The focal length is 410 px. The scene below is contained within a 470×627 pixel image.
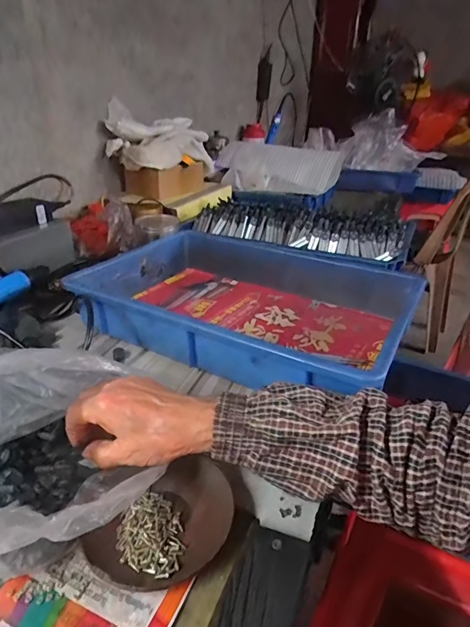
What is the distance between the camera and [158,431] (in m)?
0.313

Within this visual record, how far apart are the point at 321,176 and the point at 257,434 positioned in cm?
98.7

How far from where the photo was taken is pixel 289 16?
167.2 cm

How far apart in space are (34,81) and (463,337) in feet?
3.416

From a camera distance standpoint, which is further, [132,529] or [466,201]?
[466,201]

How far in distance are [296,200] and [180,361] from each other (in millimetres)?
702

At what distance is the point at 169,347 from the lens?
51.9 cm

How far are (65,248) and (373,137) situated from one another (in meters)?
1.355

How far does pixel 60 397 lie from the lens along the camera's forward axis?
370 millimetres

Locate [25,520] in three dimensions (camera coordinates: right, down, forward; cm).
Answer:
(-13.4, 13.3, 26.0)

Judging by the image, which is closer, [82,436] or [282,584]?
[282,584]

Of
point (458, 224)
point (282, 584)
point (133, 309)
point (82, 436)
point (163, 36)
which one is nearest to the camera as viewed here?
point (282, 584)

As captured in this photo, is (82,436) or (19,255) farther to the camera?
(19,255)

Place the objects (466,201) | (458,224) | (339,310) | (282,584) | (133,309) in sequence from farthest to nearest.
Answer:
(458,224) → (466,201) → (339,310) → (133,309) → (282,584)

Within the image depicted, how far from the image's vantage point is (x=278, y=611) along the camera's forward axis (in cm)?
26.3

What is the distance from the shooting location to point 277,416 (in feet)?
1.012

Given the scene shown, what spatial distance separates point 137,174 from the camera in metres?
0.913

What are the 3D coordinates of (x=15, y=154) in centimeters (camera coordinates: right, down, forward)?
(-38.2, -27.7, 70.8)

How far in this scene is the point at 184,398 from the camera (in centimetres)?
33.5

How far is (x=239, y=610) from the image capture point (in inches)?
10.35

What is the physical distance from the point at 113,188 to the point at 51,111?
0.211 metres

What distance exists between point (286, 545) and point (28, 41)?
0.857 metres

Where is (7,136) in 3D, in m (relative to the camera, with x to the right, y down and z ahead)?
(-0.386, -0.300, 0.690)
